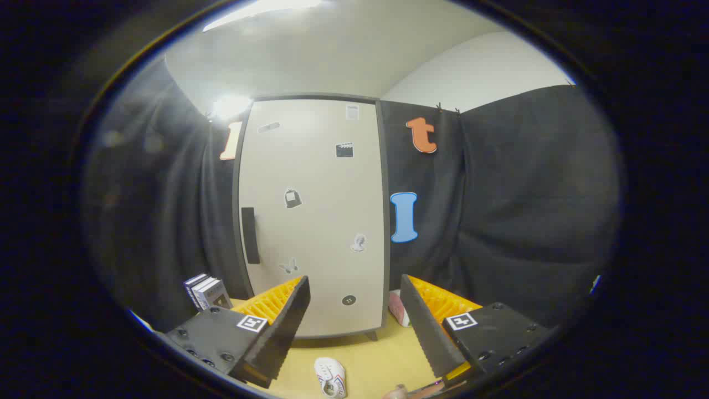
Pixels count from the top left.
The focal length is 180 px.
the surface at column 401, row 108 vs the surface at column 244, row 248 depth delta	24 inches
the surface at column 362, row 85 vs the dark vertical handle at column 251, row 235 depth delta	66 inches
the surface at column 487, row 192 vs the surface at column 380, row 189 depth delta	17 inches
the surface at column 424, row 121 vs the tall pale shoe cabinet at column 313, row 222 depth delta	23 inches
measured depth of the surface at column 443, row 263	42 inches
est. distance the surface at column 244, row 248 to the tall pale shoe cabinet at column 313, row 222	7 inches
